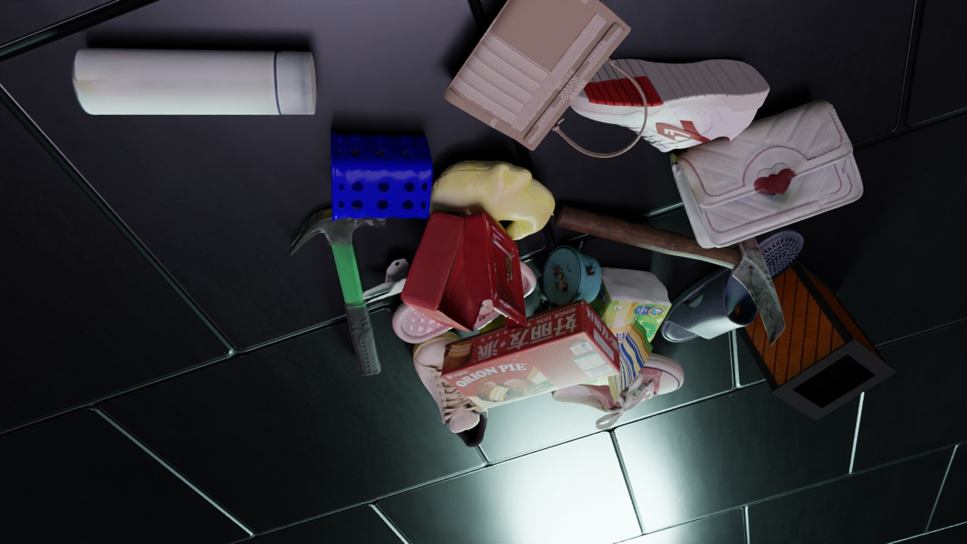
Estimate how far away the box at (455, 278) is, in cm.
88.3
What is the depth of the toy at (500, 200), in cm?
88.2
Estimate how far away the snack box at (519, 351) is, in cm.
99.5
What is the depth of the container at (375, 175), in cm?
82.1
